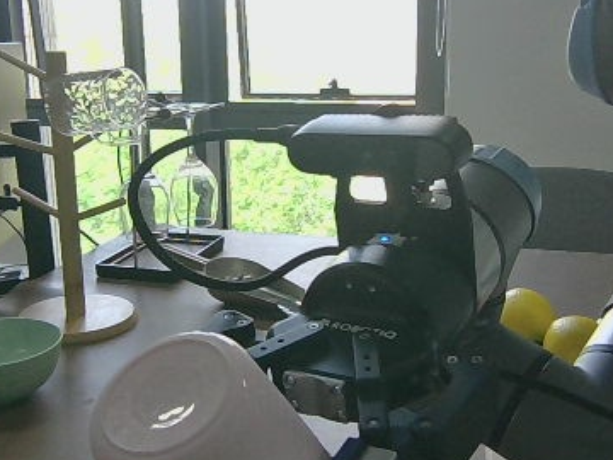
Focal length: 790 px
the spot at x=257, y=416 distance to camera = 10 inches.
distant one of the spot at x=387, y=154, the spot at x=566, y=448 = The spot at x=566, y=448.
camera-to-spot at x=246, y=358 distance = 10 inches.
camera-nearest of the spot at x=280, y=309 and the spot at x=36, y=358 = The spot at x=36, y=358.
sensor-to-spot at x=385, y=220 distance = 15 inches.
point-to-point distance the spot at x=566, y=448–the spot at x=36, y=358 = 21 inches.
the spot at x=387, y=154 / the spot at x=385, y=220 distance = 2 inches.
